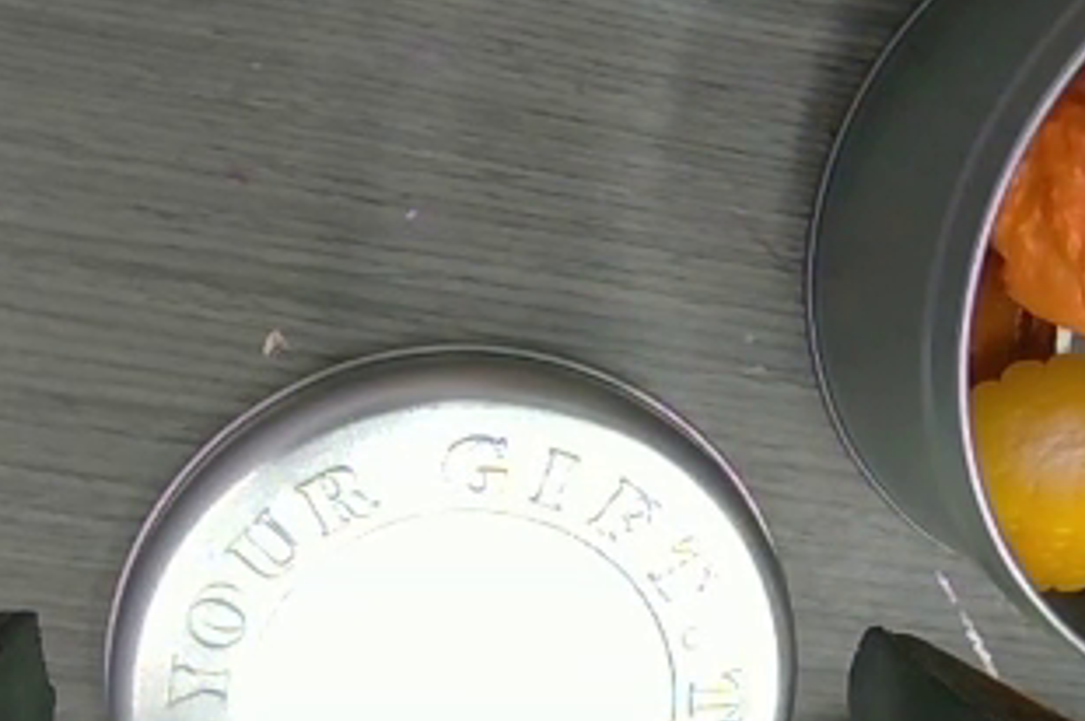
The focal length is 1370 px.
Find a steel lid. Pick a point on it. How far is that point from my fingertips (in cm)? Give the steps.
Where the fingertips would meet: at (445, 648), depth ~ 14.9 cm
Steel lid: at (453, 624), depth ~ 25.5 cm
Forward = object depth - fingertip depth = 25.5 - 14.9 = 10.6 cm
Right of the fingertips ~ 0.0 cm
Down from the fingertips ~ 0.8 cm
Straight-line distance = sqrt(forward**2 + right**2 + down**2) = sqrt(10.6**2 + 0.0**2 + 0.8**2) = 10.6 cm
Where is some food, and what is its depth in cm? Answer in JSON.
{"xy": [1076, 453], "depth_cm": 22.8}
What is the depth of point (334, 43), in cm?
23.4
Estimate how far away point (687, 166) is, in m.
0.247
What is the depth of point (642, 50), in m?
0.240
